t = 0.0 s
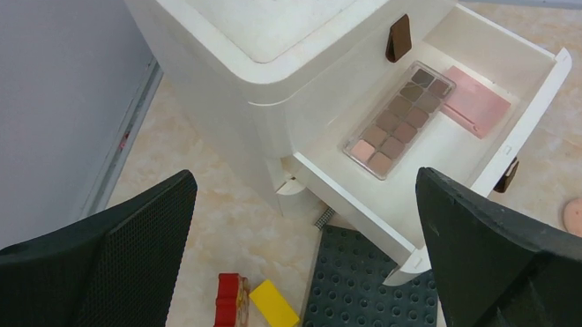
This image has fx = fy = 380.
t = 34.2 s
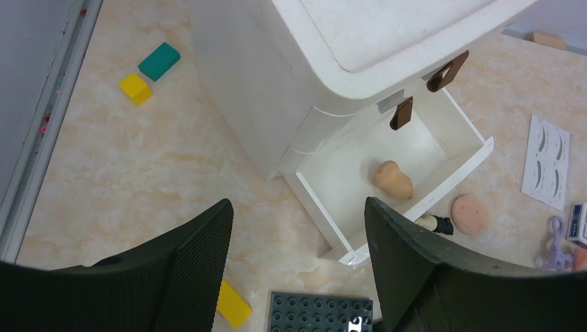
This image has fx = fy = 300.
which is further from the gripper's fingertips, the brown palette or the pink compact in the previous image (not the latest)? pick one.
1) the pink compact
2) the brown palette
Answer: 1)
